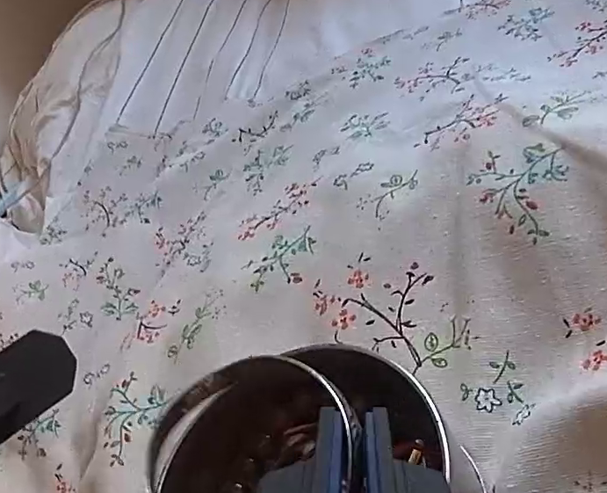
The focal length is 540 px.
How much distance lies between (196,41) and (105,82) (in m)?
0.136

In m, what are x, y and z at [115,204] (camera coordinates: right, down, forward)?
(-0.200, -0.047, 0.551)

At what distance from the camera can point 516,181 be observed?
0.688 feet

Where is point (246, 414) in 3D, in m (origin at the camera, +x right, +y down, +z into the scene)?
(-0.020, 0.055, 0.174)

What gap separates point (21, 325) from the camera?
0.422 metres

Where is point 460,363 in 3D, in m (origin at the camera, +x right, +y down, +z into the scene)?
(0.058, 0.043, 0.190)

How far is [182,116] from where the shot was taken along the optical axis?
0.619 metres

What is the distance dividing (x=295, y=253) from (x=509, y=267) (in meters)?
0.115

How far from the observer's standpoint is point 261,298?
0.264 metres

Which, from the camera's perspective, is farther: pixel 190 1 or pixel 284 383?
pixel 190 1

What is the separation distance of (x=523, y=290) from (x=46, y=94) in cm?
75.9

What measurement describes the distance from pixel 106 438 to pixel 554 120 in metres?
0.259

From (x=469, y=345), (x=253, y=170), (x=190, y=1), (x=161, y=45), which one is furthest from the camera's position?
(x=190, y=1)

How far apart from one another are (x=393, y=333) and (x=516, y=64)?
197mm

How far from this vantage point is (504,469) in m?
0.152

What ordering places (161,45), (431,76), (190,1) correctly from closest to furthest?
(431,76) < (161,45) < (190,1)

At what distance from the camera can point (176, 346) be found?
28.1 cm

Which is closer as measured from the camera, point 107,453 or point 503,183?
point 503,183

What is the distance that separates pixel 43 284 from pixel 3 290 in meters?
0.040

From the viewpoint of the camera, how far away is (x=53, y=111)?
2.262 ft

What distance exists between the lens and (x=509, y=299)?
0.189m

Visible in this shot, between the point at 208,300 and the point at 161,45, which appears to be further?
the point at 161,45

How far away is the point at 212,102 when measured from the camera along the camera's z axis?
595 millimetres
